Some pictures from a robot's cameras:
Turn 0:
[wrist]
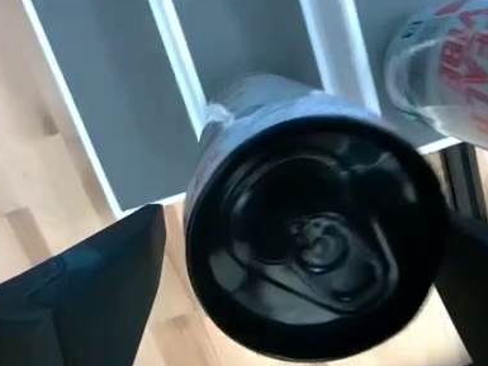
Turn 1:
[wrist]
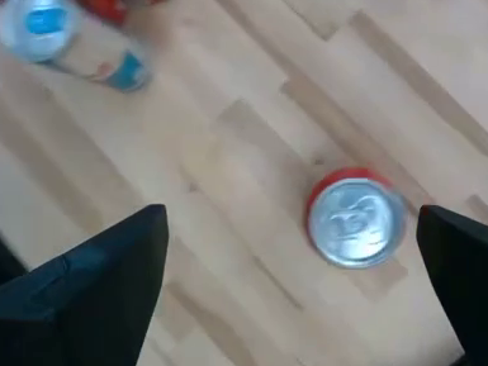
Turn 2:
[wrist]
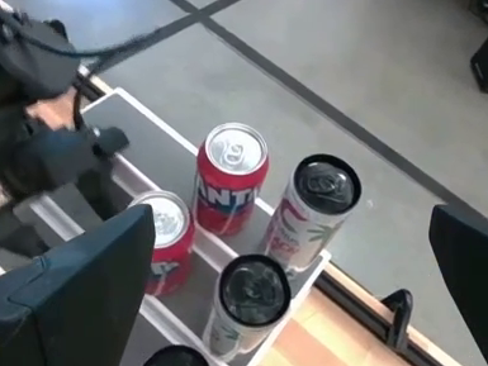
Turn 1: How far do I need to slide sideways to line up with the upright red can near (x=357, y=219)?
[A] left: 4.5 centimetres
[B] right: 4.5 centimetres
[B] right: 4.5 centimetres
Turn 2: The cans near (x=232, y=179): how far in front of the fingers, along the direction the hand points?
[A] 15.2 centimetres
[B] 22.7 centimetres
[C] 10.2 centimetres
[B] 22.7 centimetres
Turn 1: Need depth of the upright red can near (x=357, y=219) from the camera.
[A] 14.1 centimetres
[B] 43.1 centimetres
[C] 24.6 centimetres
[C] 24.6 centimetres
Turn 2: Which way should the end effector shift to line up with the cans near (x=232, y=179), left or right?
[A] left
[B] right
[A] left
